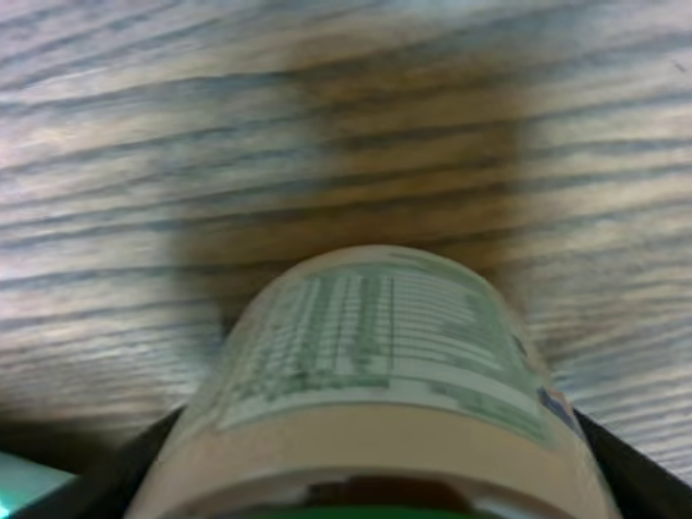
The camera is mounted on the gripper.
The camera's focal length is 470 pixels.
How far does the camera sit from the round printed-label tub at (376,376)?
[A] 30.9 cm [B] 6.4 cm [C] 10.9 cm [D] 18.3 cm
B
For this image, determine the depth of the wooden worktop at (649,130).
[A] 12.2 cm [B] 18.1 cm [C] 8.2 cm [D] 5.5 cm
C
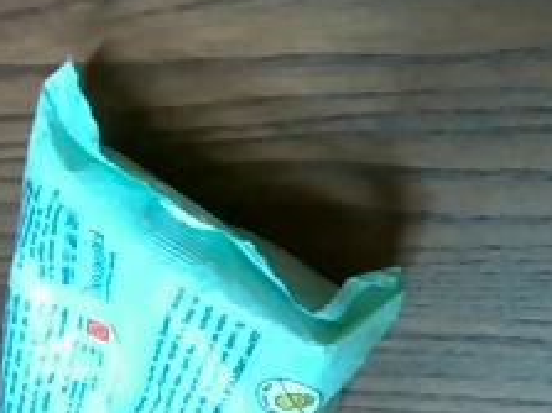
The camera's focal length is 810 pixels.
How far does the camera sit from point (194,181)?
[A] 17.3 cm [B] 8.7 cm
A
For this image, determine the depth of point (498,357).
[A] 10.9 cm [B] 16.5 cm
B
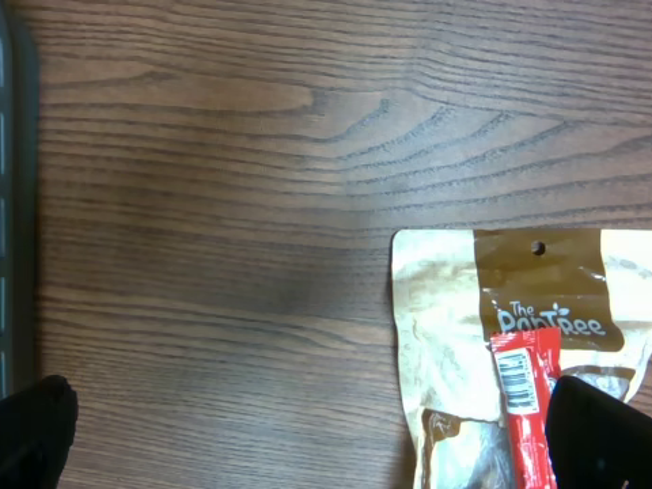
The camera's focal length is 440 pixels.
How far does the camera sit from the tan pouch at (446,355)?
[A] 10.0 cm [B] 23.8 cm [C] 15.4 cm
B
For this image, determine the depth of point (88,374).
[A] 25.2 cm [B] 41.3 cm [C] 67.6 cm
A
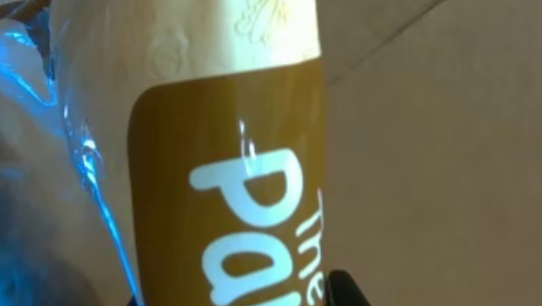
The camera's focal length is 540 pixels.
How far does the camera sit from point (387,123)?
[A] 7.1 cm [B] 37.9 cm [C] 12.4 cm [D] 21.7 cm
D
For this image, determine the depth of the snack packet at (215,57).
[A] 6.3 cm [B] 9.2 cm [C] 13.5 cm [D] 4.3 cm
A
